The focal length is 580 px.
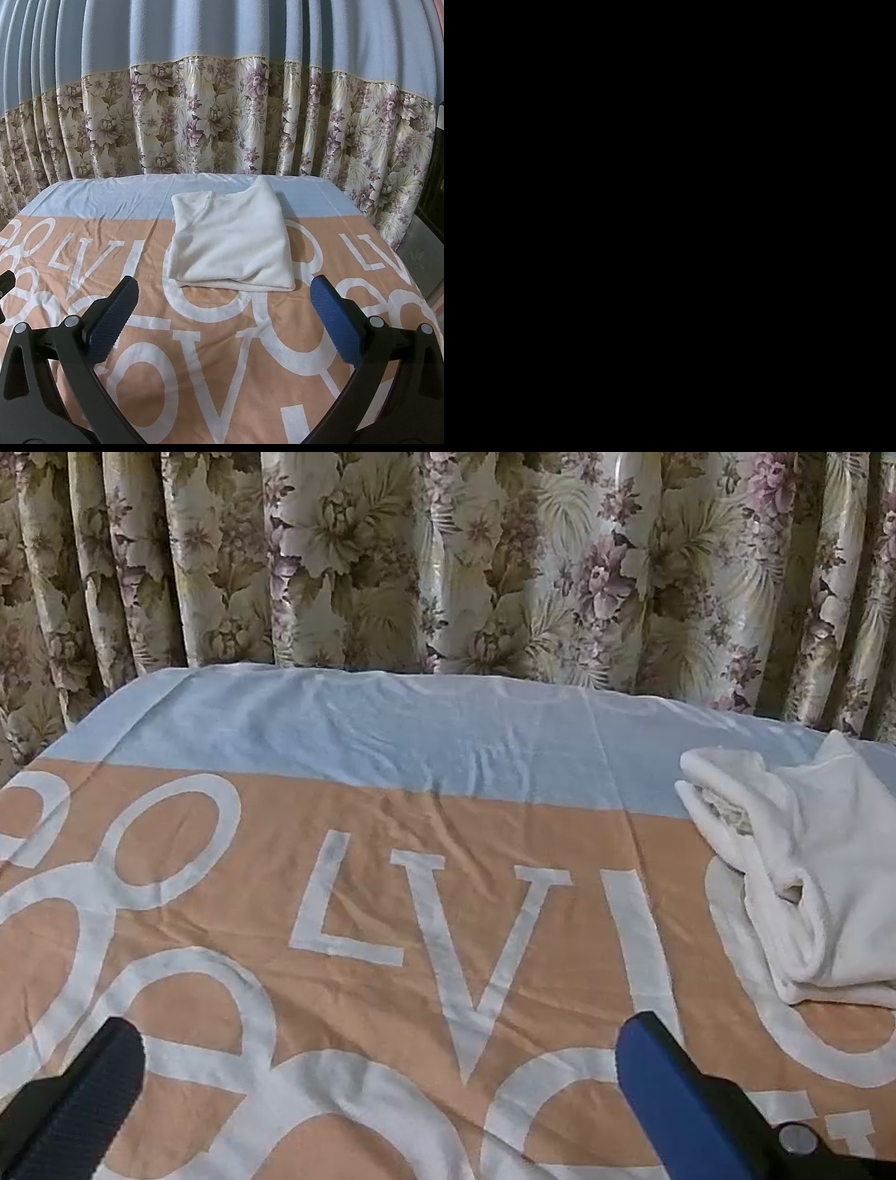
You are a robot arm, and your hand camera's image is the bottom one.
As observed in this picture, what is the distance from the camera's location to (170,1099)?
20.9cm

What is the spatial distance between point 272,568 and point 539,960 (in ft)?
2.13

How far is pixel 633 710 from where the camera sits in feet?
1.94

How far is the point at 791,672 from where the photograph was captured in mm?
770

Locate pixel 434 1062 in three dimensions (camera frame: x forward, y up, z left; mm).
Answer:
(245, -111, 4)

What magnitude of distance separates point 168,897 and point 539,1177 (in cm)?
26.3

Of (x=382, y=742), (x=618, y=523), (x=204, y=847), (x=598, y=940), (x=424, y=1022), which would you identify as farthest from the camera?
(x=618, y=523)

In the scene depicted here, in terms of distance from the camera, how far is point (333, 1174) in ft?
0.63

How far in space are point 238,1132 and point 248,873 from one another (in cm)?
17.7

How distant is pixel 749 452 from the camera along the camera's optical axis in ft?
1.89

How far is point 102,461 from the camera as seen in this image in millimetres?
622

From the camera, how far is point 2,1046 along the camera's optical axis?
0.695 feet

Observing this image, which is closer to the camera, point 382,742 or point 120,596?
point 382,742

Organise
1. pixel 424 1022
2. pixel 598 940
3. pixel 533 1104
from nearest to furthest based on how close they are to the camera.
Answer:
pixel 533 1104 < pixel 424 1022 < pixel 598 940

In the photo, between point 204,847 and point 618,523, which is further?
point 618,523

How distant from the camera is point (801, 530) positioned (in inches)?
25.79

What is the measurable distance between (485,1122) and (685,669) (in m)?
0.78

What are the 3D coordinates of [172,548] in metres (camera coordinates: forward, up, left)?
(0.716, 0.405, 0.392)

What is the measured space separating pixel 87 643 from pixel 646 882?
36.31 inches

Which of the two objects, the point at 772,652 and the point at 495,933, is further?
the point at 772,652

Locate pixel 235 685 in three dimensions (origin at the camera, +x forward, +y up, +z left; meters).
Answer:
(0.578, 0.143, 0.226)

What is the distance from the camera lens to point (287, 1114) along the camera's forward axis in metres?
0.21

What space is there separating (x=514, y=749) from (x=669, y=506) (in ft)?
1.67
